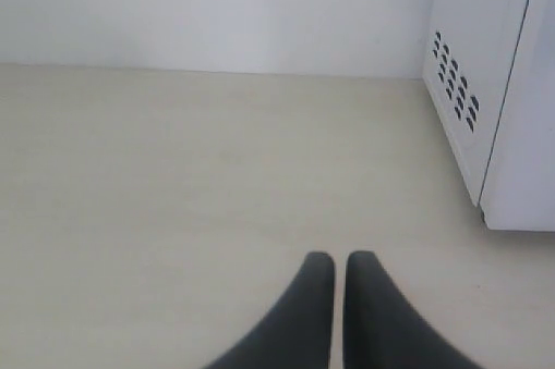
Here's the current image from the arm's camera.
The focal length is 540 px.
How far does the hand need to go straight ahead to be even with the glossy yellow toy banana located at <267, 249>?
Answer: I don't see the glossy yellow toy banana anywhere in the frame.
How far do the arm's fingertips sit from the side vents located at <457, 80>?
Answer: Looks like 15.9 inches.
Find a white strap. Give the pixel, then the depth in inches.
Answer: I'd need a view that shows the white strap, and this one doesn't.
